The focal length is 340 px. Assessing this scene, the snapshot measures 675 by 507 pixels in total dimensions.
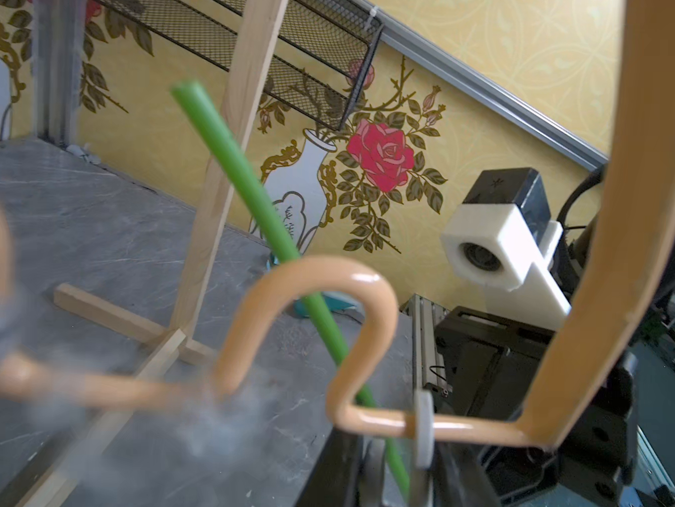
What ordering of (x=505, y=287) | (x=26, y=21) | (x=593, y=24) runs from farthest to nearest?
(x=26, y=21), (x=593, y=24), (x=505, y=287)

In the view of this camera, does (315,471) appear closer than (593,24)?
Yes

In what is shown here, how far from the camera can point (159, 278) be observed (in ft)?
1.671

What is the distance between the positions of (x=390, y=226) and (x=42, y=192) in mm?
534

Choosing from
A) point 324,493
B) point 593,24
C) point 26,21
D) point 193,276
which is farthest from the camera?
point 26,21

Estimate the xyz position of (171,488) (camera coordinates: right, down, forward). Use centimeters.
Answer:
(-14.5, 19.8, 34.4)

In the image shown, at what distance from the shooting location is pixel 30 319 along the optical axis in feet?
1.350

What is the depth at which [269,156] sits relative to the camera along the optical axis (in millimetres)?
644

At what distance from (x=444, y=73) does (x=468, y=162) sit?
15.5 centimetres

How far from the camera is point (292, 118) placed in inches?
23.78

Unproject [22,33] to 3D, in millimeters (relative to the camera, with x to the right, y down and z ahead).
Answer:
(-461, -309, 565)

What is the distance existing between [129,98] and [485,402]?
72.5 cm

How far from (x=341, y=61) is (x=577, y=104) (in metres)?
0.396

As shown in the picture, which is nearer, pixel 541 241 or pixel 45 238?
pixel 541 241

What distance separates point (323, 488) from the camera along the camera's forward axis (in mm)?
68

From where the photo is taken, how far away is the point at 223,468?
36.8cm

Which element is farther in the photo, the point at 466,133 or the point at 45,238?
the point at 466,133

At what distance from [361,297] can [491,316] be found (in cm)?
14.9

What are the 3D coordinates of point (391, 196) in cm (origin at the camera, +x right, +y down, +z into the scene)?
(10.9, -10.5, 63.2)

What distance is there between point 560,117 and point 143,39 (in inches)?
27.77

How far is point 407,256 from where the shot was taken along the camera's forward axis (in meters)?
0.685

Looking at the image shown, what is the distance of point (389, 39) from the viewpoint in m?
0.483

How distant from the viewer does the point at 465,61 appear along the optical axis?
50.0 centimetres
